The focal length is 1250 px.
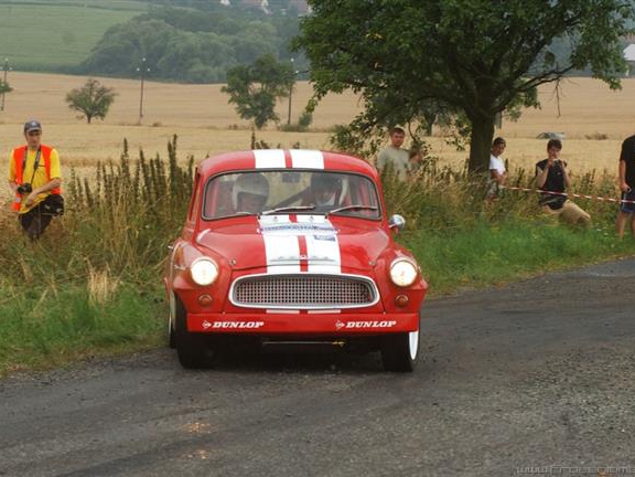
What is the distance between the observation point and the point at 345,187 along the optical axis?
395 inches

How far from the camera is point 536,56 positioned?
2020cm

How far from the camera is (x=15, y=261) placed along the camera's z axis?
40.4 feet

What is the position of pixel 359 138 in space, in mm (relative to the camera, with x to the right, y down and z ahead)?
(730, -1715, 21432)

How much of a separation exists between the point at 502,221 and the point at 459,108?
4075 millimetres

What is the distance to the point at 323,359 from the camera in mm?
9470

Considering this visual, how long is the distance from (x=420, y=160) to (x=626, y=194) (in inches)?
121

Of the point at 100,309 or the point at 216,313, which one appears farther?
the point at 100,309

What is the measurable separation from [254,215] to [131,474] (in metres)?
4.01

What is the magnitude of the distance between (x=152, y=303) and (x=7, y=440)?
15.9 ft

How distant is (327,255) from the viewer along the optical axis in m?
8.74

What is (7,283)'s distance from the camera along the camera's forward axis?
460 inches

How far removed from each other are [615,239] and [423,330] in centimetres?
854

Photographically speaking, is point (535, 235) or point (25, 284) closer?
point (25, 284)

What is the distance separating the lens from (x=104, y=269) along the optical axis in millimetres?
12390

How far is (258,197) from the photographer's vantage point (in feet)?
32.2

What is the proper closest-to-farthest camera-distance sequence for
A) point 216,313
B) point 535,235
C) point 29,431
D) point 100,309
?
point 29,431 → point 216,313 → point 100,309 → point 535,235

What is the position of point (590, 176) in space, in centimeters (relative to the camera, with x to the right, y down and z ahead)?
(480, -110, 2196)

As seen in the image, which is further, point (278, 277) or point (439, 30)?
point (439, 30)

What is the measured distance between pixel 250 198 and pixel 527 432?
362 cm

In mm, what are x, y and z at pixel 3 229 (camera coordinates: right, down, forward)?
(-3288, -98, 13026)

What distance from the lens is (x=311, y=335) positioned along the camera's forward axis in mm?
8547

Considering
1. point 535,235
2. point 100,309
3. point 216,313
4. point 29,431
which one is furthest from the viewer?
point 535,235
